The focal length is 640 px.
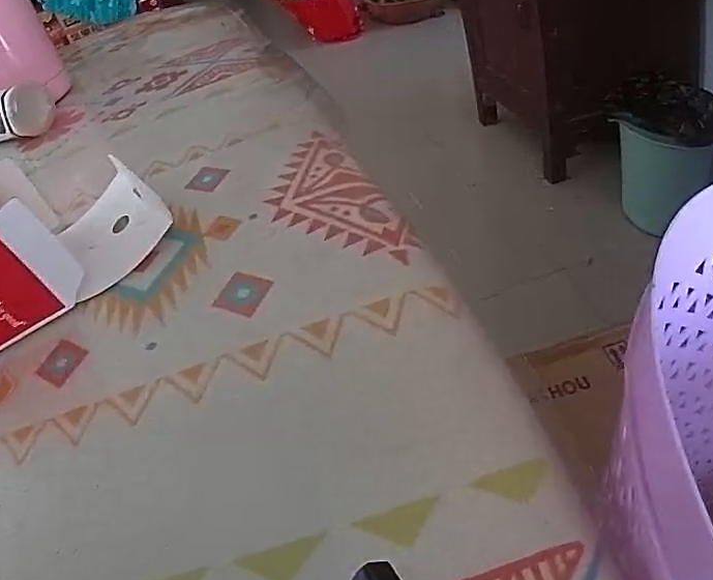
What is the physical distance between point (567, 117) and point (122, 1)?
1736mm

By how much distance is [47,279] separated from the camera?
0.728ft

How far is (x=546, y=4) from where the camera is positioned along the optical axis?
1236 millimetres

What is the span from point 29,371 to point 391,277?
0.14 metres

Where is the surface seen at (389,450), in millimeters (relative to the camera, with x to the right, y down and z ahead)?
(10, 42, 166)

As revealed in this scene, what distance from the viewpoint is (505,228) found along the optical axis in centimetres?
145.3

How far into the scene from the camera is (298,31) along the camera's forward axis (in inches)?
105.44

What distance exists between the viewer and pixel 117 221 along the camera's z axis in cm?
26.3

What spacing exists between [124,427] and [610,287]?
1.24 meters

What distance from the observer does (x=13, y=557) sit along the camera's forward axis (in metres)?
0.15

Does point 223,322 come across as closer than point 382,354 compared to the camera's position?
No

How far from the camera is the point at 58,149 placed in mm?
367

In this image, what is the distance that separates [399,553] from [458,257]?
1.29m

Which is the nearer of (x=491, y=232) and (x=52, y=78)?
(x=52, y=78)

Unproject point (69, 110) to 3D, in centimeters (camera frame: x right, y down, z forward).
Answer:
(-19.9, -13.9, 42.1)

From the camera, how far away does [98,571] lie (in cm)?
14.9

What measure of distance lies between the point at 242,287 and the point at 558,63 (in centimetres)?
132.8

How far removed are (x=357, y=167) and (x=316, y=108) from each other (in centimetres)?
6.9

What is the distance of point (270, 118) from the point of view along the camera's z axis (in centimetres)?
32.6

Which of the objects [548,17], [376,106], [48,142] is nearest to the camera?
[48,142]

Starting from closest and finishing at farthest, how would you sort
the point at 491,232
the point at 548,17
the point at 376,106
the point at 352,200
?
the point at 352,200 < the point at 548,17 < the point at 491,232 < the point at 376,106

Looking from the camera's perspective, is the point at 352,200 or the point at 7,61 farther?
the point at 7,61

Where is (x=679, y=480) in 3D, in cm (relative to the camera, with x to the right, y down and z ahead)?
(6.9, 3.4, 11.5)
